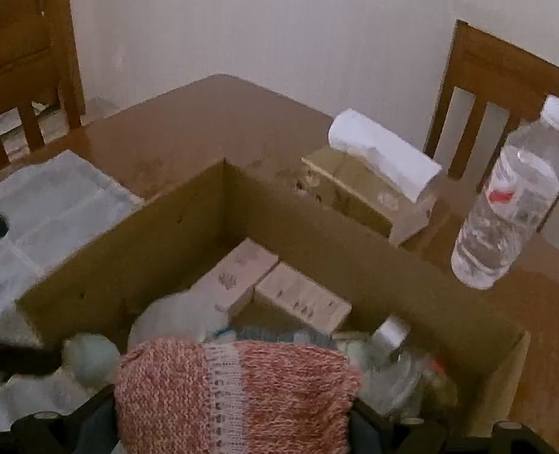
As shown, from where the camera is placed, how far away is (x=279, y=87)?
4.549ft

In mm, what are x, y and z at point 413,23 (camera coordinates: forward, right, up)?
(1005, 340, 513)

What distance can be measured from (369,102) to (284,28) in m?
0.34

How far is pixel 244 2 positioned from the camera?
4.177 ft

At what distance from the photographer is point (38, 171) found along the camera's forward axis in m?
0.52

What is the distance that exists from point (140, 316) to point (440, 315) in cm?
23.3

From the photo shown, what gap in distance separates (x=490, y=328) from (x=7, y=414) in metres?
0.38

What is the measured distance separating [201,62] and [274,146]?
3.514 feet

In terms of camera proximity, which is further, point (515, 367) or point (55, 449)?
point (515, 367)

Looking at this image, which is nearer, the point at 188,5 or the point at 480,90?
the point at 480,90

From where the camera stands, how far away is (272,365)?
119 millimetres

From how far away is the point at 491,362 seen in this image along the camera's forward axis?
307mm

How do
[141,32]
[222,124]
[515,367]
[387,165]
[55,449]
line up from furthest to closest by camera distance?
[141,32] > [222,124] > [387,165] > [515,367] > [55,449]

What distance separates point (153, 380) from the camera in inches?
4.42

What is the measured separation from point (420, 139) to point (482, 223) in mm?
814

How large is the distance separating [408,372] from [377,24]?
40.24 inches

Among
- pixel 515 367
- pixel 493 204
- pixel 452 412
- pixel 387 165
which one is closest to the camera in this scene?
pixel 515 367

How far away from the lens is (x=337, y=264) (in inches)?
14.35

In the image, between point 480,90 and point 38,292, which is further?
point 480,90

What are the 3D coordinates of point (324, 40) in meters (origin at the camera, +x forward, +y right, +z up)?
(1.193, 0.137, 0.533)

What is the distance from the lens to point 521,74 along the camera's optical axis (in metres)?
0.85

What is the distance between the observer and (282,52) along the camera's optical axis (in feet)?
4.28

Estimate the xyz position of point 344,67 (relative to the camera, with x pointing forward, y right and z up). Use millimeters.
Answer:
(1202, 188, 453)
